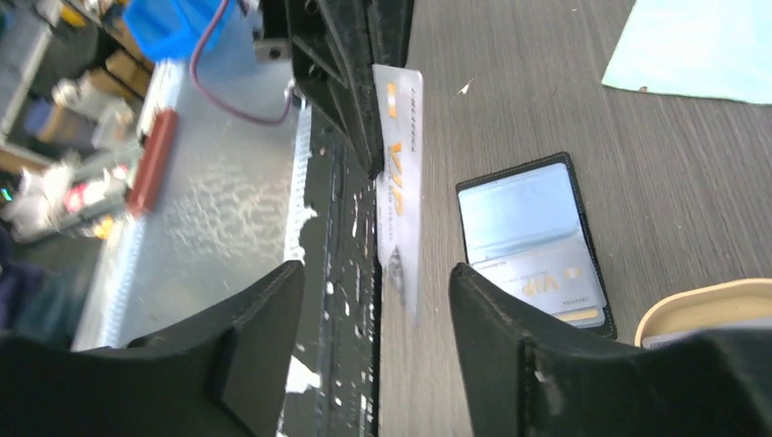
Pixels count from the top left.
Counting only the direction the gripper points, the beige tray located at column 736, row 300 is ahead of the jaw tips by 1.5 in.
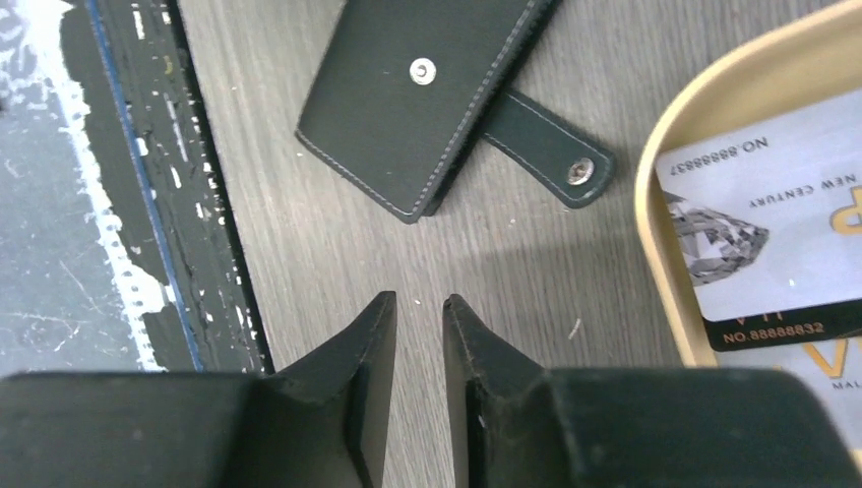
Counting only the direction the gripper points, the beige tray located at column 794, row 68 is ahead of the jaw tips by 1.5 in.
